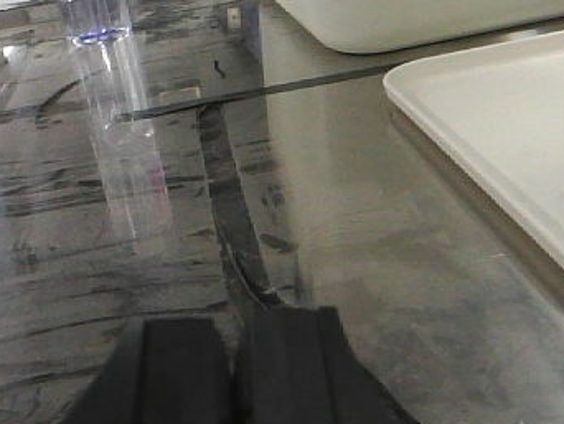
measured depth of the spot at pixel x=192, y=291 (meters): 0.308
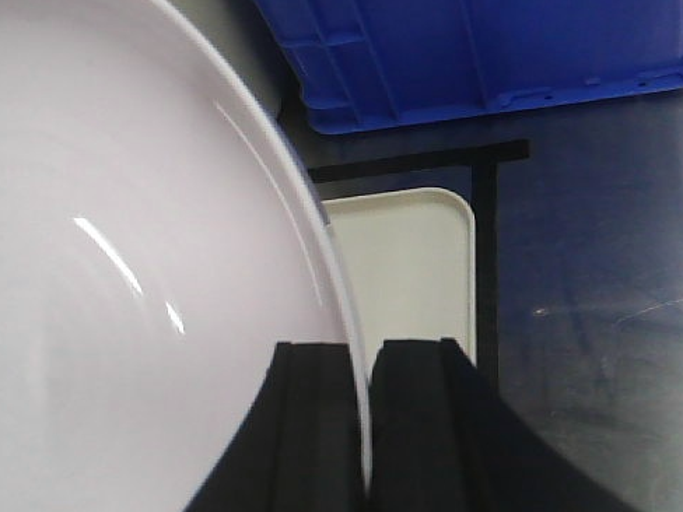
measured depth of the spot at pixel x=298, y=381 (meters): 0.103
